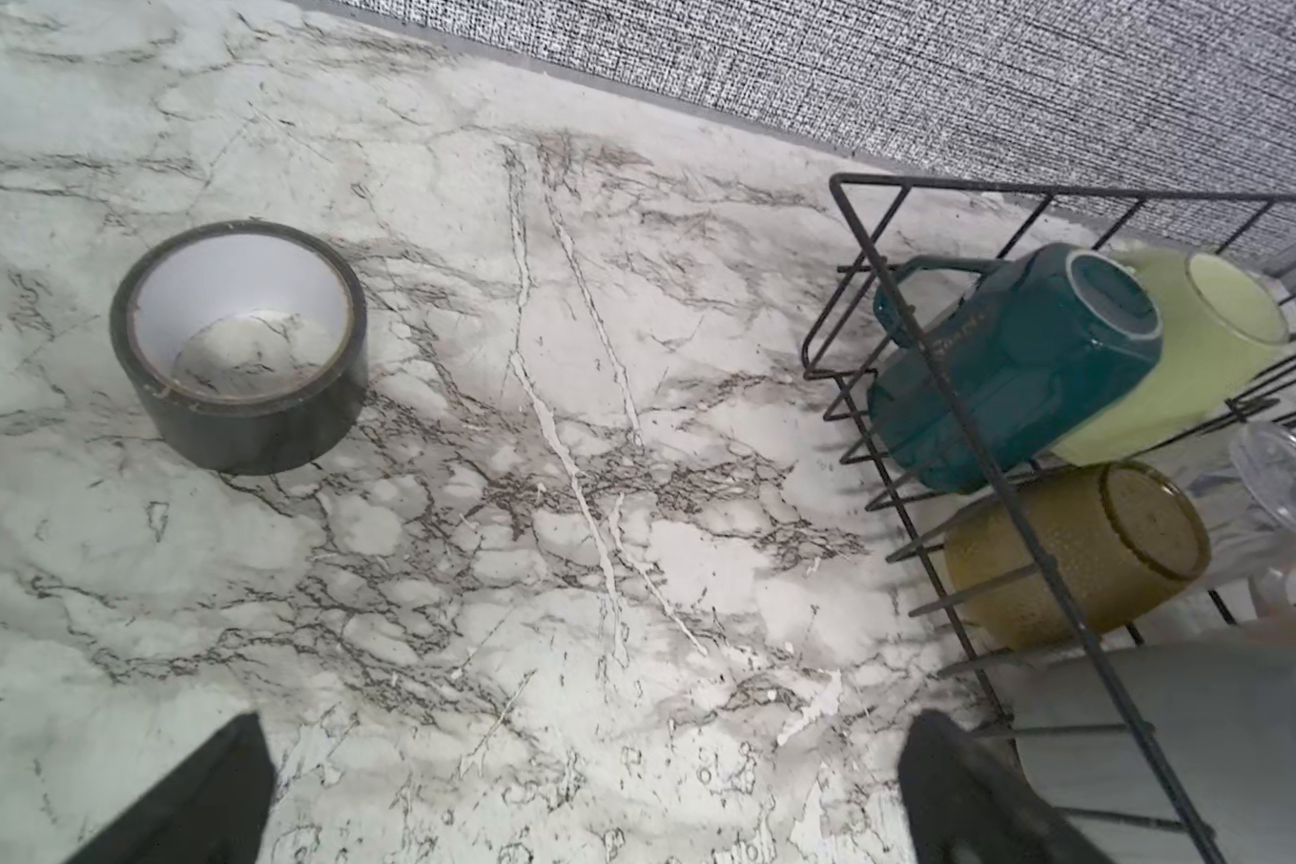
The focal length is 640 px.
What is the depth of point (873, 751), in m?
0.294
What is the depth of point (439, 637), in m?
0.267
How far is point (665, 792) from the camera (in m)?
0.262
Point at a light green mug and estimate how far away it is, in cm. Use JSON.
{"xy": [1218, 309], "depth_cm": 31.1}
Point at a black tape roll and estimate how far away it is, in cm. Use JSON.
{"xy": [233, 269], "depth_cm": 28.8}
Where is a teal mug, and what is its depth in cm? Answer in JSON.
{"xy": [1046, 340], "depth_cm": 27.7}
